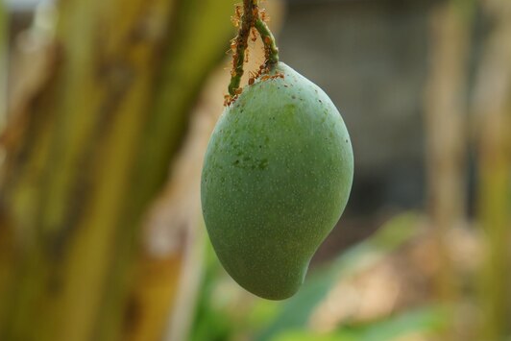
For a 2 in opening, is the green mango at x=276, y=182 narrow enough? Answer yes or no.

no

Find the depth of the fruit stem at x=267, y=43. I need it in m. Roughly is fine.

0.58

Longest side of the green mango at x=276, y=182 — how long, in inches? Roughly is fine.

4

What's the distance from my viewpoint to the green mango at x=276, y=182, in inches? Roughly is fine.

22

